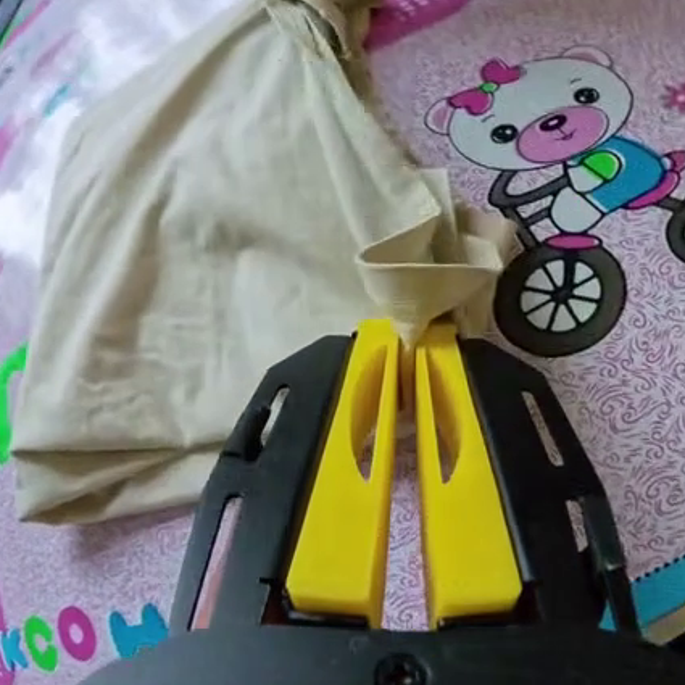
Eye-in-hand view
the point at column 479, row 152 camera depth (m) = 0.223
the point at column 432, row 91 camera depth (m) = 0.249
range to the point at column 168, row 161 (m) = 0.277
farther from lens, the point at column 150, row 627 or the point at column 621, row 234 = point at column 150, row 627
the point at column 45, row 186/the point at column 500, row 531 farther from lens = point at column 45, row 186
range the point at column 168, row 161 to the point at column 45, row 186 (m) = 0.226
